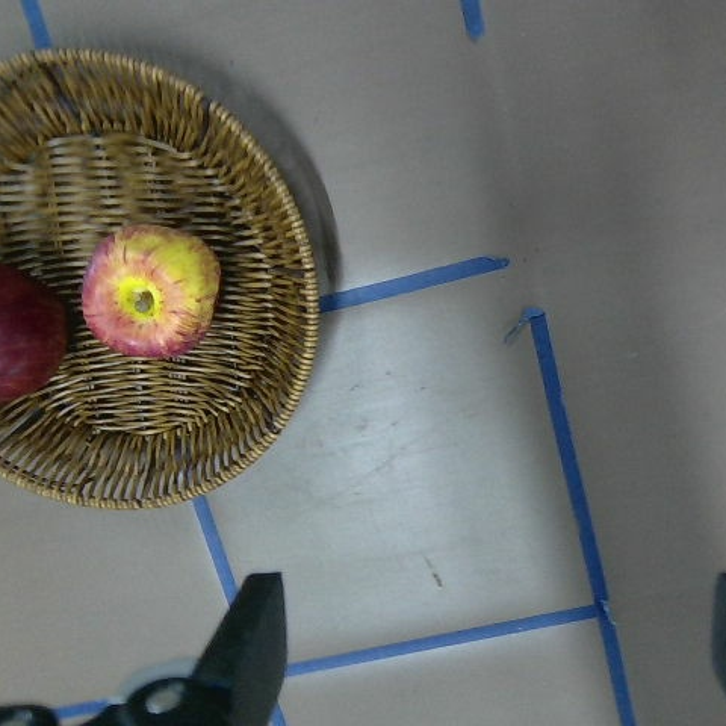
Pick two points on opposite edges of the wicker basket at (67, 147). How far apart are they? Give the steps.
Physical size: about 21.5 cm
Edge pixels: (128, 59), (128, 507)
Size in the image = 507 - 59 = 448 px
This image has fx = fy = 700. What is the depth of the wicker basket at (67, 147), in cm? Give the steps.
Depth = focal length * physical size / size in the image = 700 * 21.5 / 448 = 33.6 cm
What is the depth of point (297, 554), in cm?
38.2
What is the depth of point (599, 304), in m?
0.349
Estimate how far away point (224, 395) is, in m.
0.362
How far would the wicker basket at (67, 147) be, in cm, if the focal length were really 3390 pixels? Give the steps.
Depth = focal length * physical size / size in the image = 3390 * 21.5 / 448 = 162.7 cm
